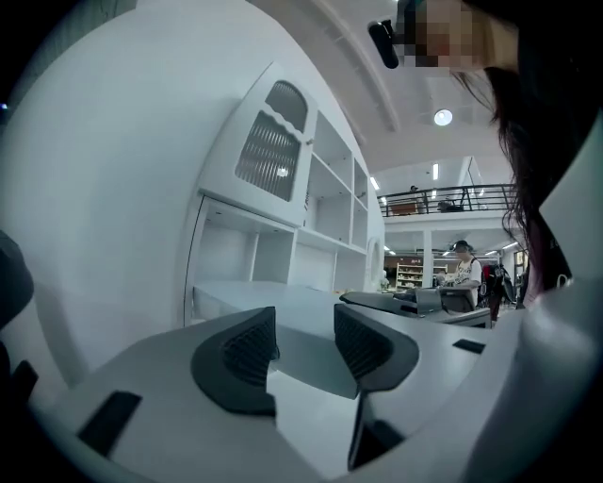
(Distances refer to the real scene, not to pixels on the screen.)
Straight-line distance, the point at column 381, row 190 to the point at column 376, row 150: 1.7 meters.
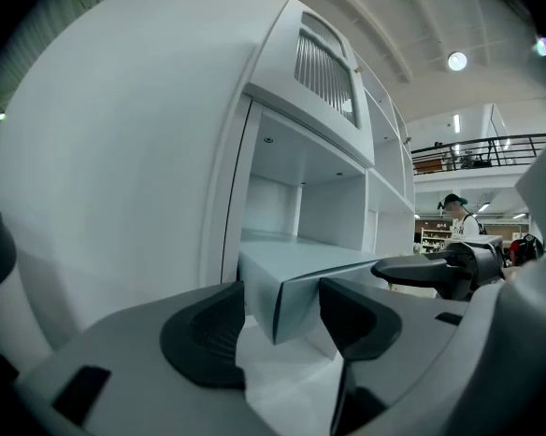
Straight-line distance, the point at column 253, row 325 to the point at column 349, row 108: 0.7 meters.
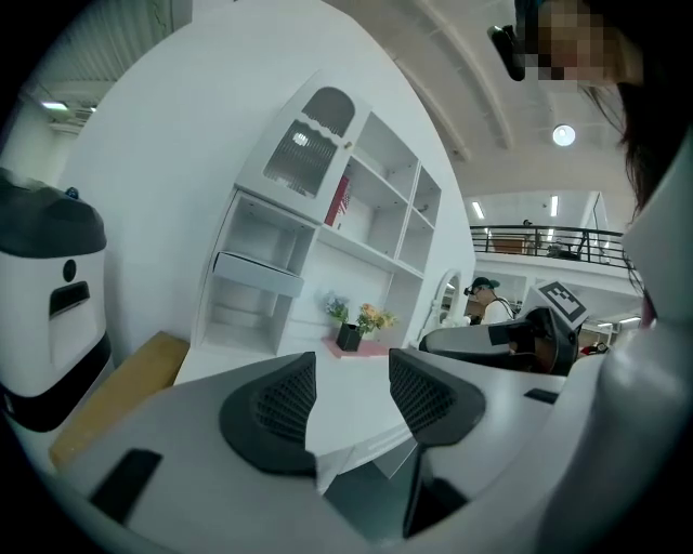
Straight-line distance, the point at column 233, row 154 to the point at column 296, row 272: 0.6 meters.
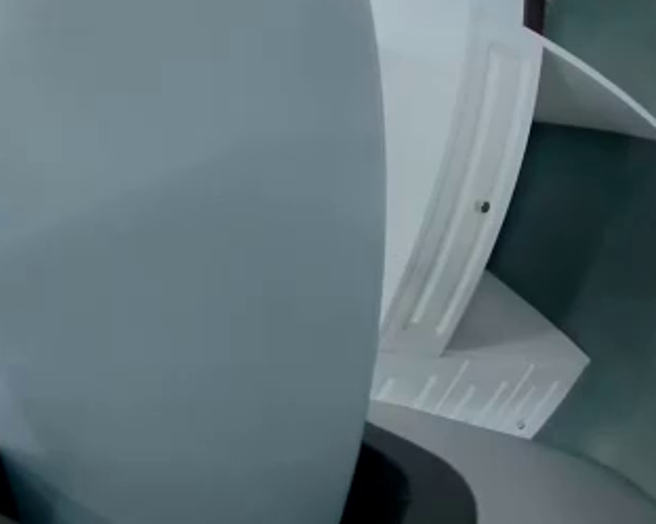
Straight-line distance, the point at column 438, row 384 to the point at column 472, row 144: 0.5 meters.
